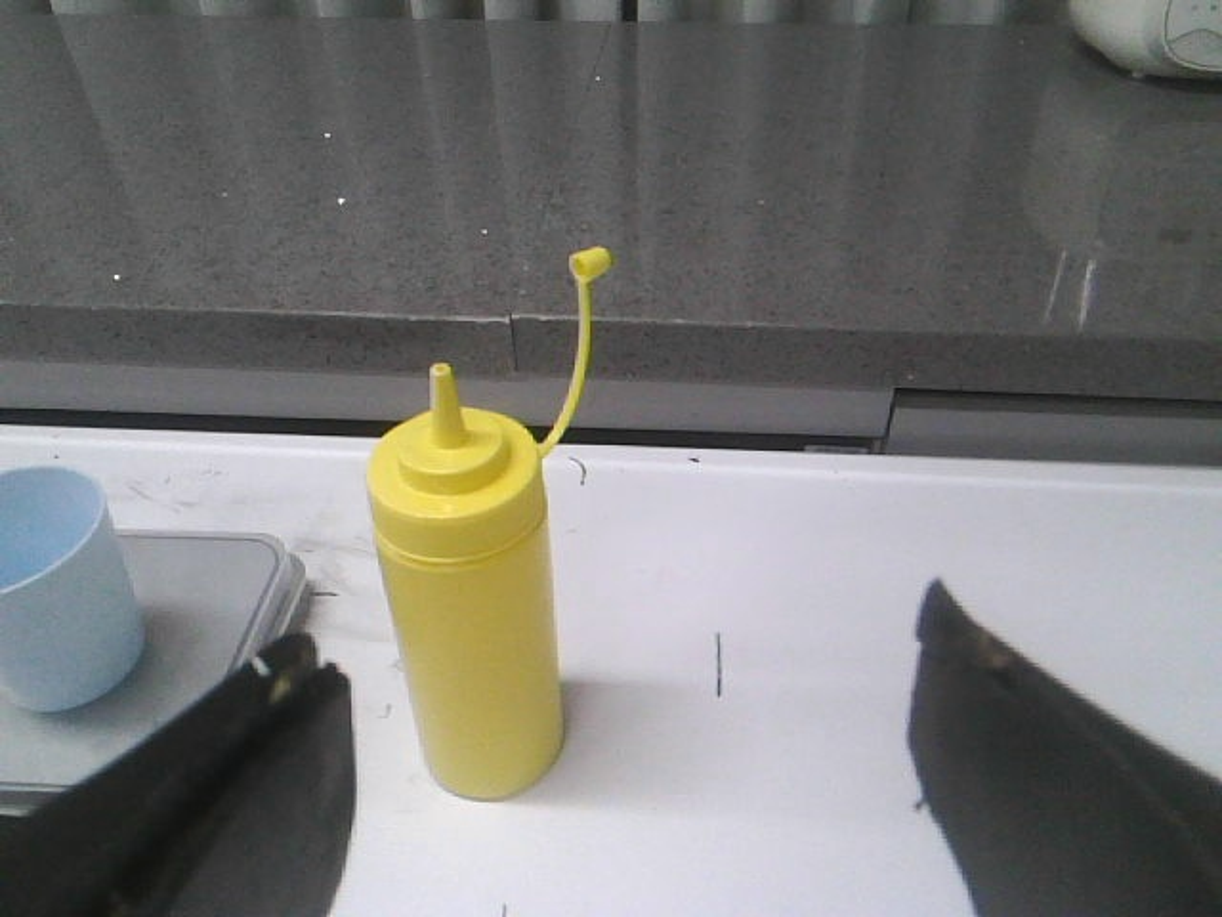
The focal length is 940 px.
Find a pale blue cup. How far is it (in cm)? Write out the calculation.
Pixel: (69, 612)
Edge pixels: (72, 470), (72, 705)
Size in the image = 705 - 470 = 235 px
Physical size ≈ 9.4 cm
Distance = focal length × physical size / size in the image = 940 × 9.4 / 235 = 37.6 cm
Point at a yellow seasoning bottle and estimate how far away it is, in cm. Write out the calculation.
Pixel: (455, 472)
Edge pixels: (372, 506), (546, 524)
Size in the image = √((546 - 372)² + (524 - 506)²) = 175 px
Physical size ≈ 6.1 cm
Distance = focal length × physical size / size in the image = 940 × 6.1 / 175 = 32.8 cm
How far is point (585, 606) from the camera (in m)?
0.49
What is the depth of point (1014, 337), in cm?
51.0
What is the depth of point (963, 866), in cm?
10.1
